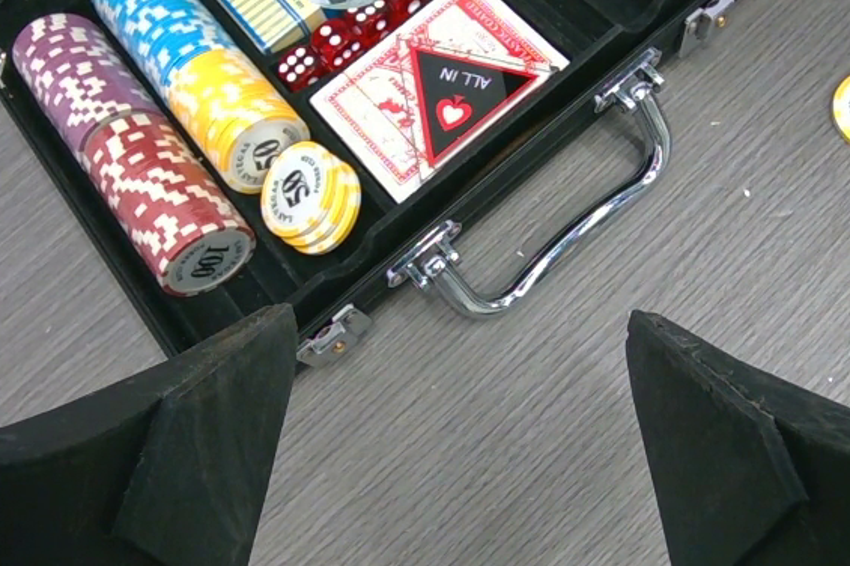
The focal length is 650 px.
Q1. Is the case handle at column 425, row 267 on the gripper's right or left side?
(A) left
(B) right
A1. A

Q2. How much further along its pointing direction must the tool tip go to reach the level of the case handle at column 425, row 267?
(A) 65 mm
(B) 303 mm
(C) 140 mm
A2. A

